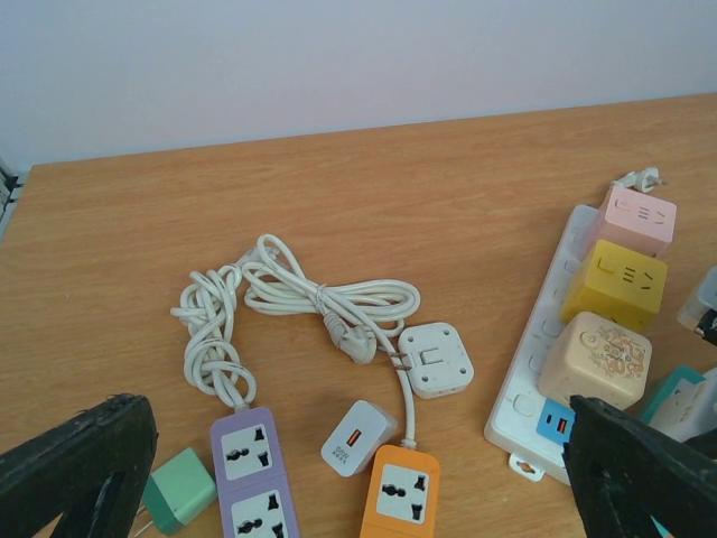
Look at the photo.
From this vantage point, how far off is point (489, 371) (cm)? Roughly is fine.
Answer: 40 centimeters.
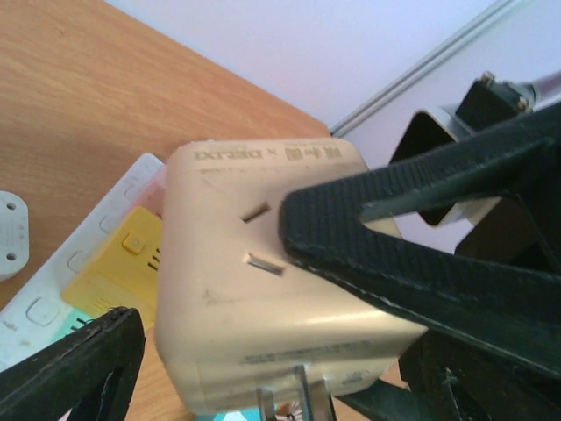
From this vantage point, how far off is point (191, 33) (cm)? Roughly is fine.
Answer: 56 centimeters.
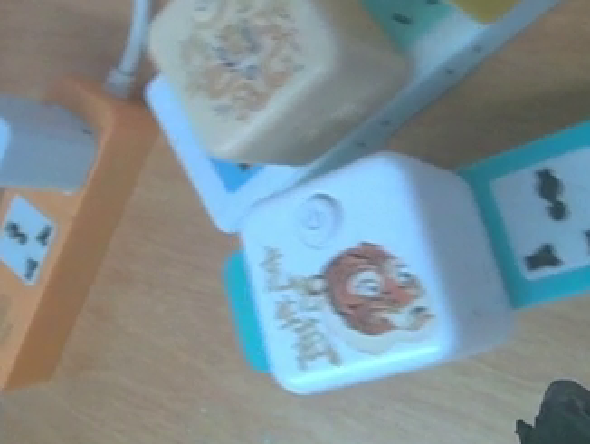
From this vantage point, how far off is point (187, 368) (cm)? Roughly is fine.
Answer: 33 centimeters.
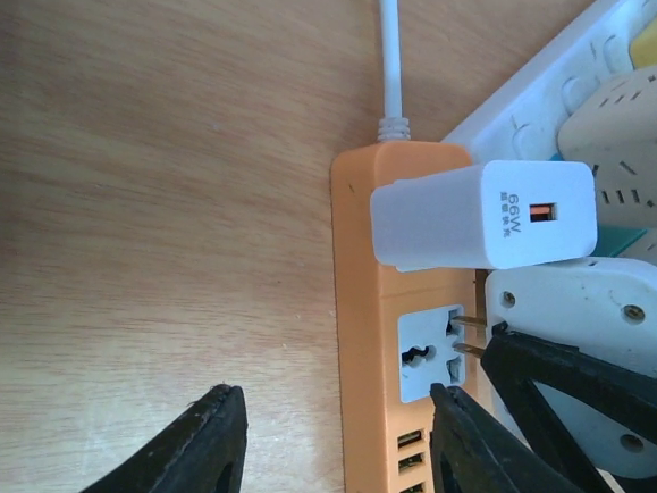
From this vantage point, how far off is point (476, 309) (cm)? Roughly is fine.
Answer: 18 centimeters.
